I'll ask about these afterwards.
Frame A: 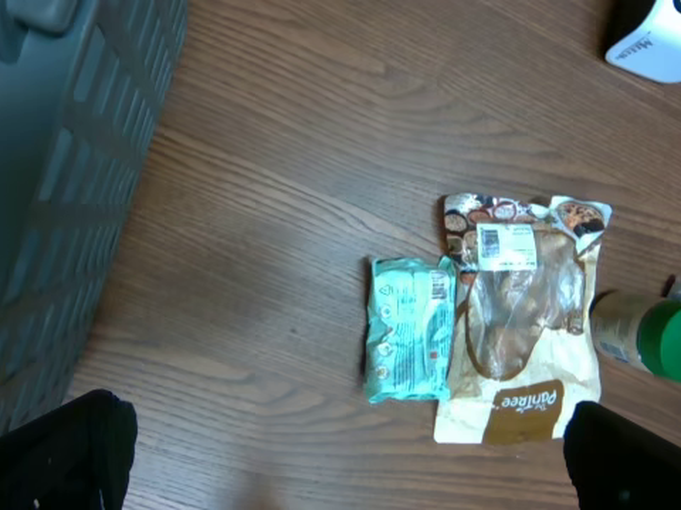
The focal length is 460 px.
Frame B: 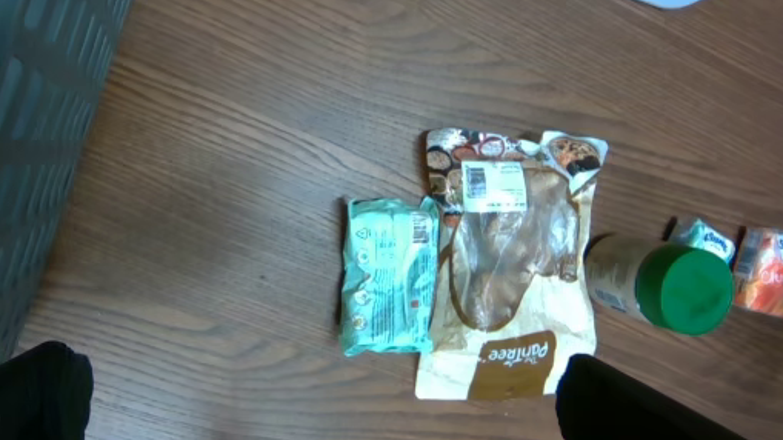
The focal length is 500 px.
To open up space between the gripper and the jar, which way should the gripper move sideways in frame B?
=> left
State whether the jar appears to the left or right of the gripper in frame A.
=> right
